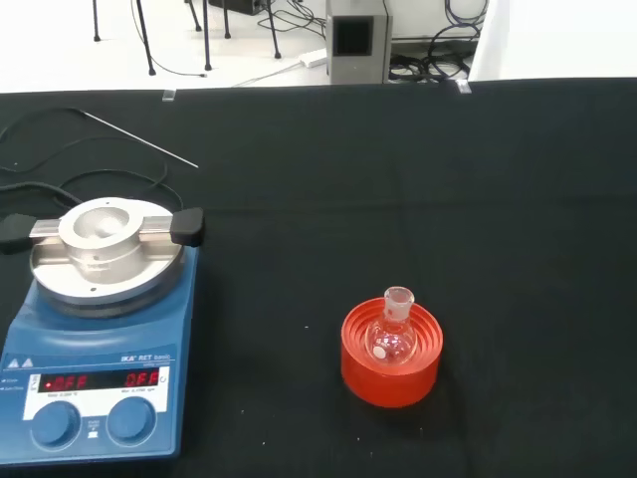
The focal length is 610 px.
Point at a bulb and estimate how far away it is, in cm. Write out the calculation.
Position in the image: (390, 336)
Edge pixels: (391, 288), (391, 364)
Size in pixels = 364 − 288 = 76 px
Real size ≈ 7.1 cm
Distance from the camera = focal length × real size ÷ size in pixels = 610 × 7.1 ÷ 76 = 57.0 cm
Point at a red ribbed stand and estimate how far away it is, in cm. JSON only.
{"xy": [392, 387], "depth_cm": 55.0}
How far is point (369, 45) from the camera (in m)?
2.422
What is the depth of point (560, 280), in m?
0.698
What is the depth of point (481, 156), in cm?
89.0
